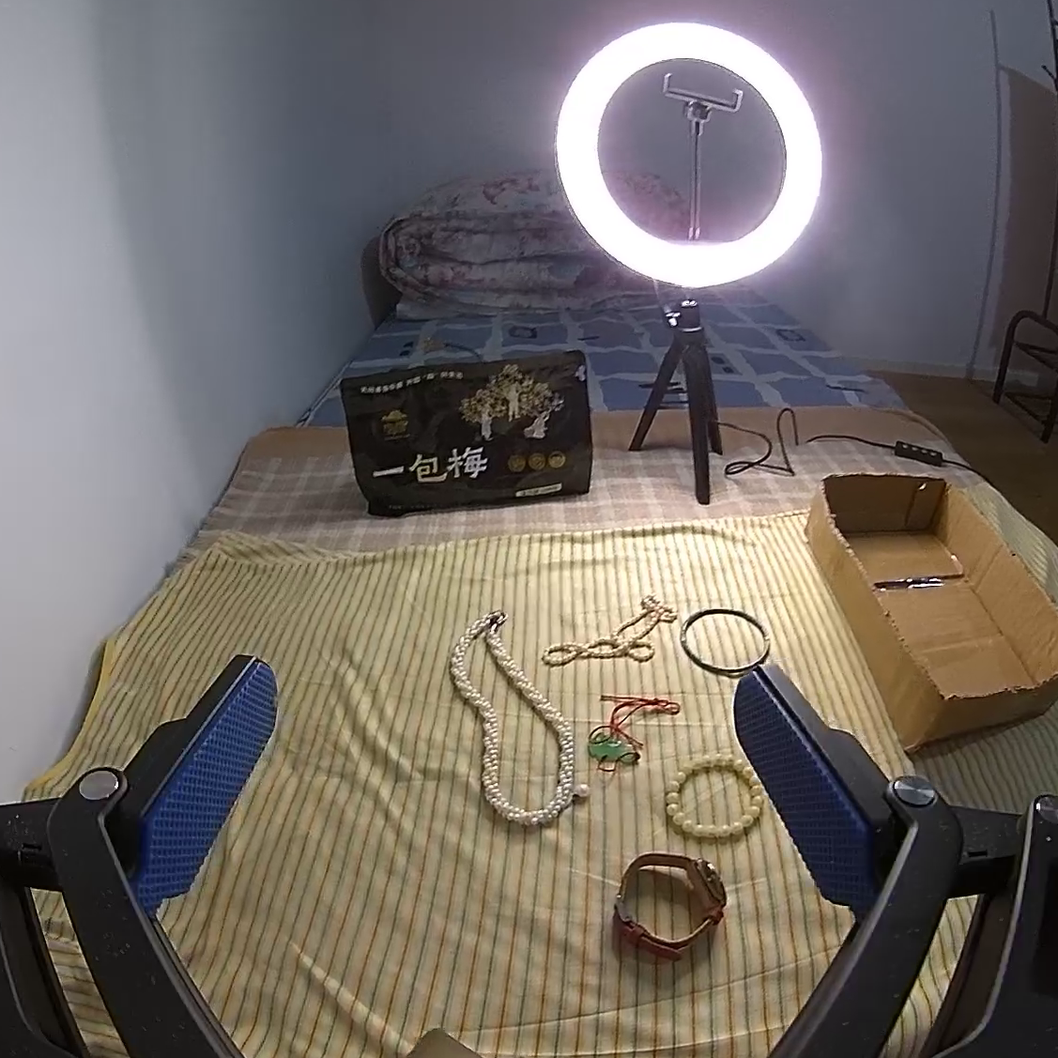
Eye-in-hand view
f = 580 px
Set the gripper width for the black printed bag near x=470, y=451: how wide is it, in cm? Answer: approximately 14.6 centimetres
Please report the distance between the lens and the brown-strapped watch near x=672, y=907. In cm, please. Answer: approximately 24.9 centimetres
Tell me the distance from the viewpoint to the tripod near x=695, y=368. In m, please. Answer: approximately 0.558 metres
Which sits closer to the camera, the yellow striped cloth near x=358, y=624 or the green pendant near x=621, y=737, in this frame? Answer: the green pendant
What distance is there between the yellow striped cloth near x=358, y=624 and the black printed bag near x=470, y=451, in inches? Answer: approximately 8.2 inches
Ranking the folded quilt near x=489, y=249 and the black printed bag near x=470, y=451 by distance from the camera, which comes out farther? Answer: the folded quilt
